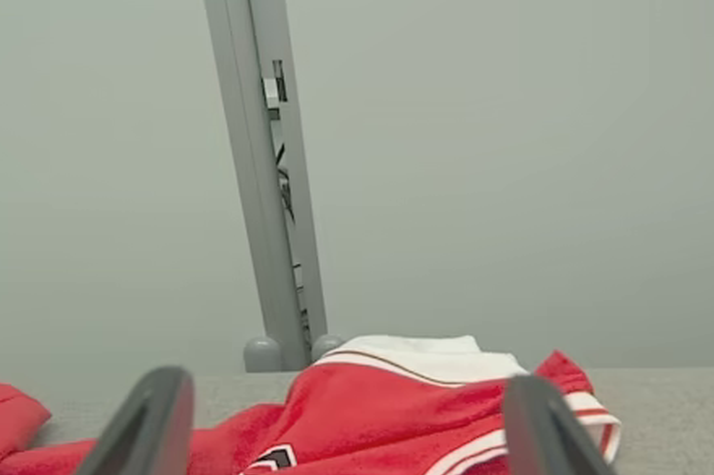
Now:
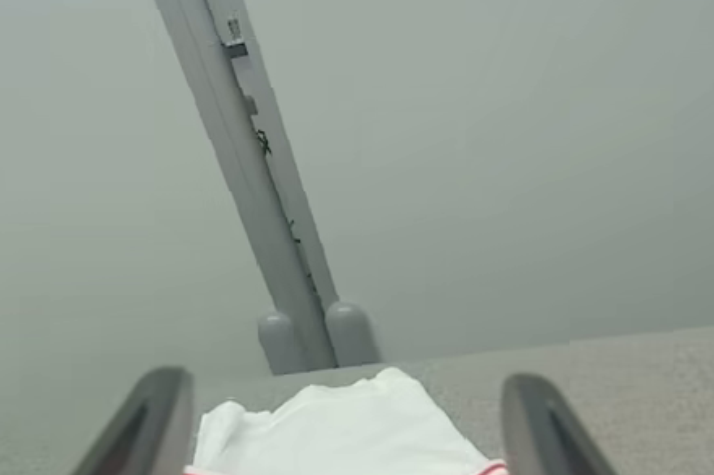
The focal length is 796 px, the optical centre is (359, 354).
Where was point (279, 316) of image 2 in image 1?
[268, 342]
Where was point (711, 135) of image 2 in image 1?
[684, 227]
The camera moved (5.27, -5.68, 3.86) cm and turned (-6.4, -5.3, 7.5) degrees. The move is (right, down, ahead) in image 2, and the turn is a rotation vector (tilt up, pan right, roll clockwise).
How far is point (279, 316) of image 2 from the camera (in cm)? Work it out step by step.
Match in image 1: (268, 342)
Lens distortion: small
With the camera's turn undone = (268, 342) rotated by (6.4, 5.3, -7.5) degrees = (335, 260)
Parallax in x = 335 - 279 = 56 px
Pixels from centre = 335 - 359 = -24 px
Depth = (focal length * move right - pixels from centre * move ahead) / parallax = (796 * 5.27 - (-24) * 3.86) / 56 = (4194.92 - (-92.64)) / 56 = 4287.56 / 56 = 76.6 cm
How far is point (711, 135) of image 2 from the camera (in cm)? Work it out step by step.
Match in image 1: (684, 227)
Lens distortion: small
With the camera's turn undone = (684, 227) rotated by (6.4, 5.3, -7.5) degrees = (757, 76)
Parallax in y = 76 - 135 = -59 px
Pixels from centre = 76 - 354 = -278 px
Depth = (focal length * move down - pixels from centre * move ahead) / parallax = (796 * (-5.68) - (-278) * 3.86) / (-59) = (-4521.28 - (-1073.08)) / (-59) = -3448.2 / (-59) = 58.4 cm
